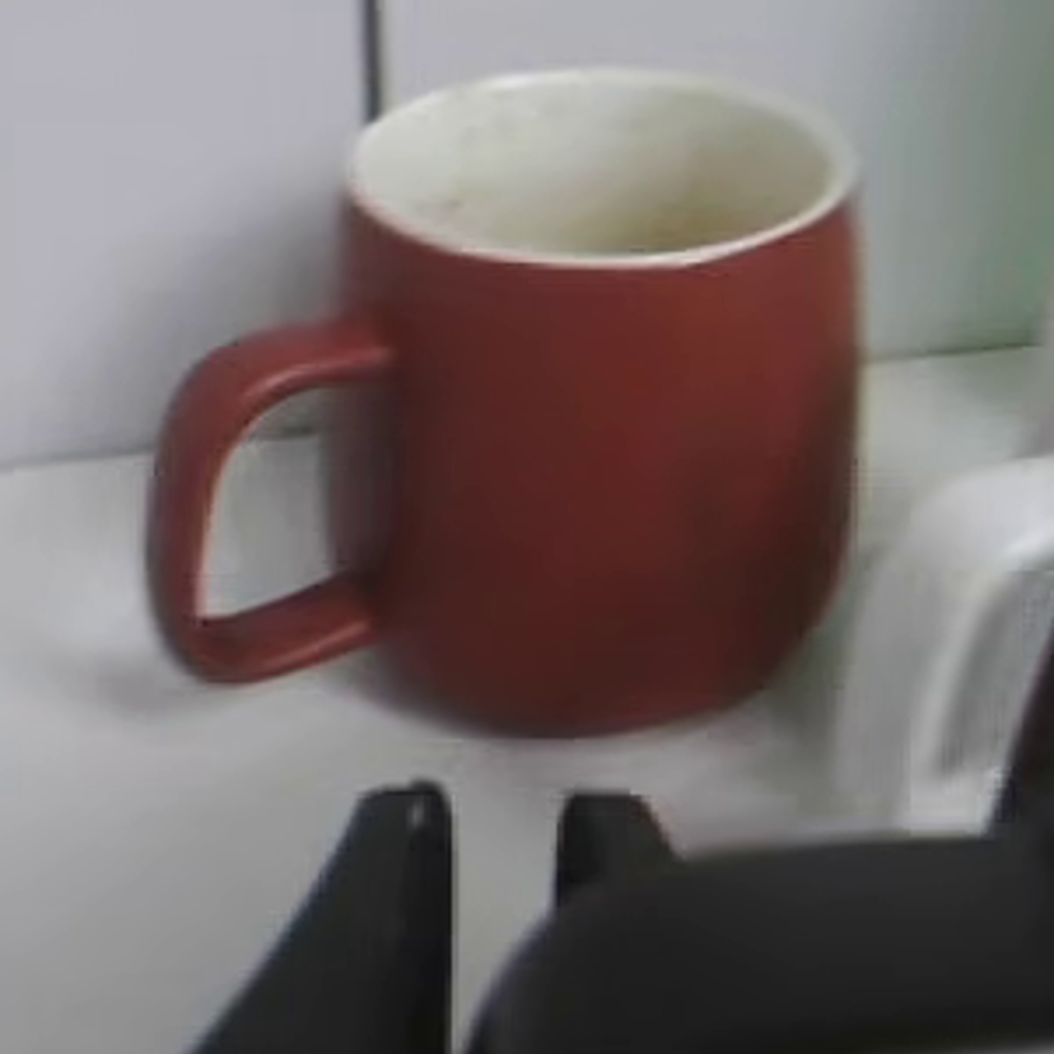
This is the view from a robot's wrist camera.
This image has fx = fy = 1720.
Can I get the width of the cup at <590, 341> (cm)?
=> about 9.9 cm
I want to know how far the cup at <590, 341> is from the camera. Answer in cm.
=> about 23.4 cm
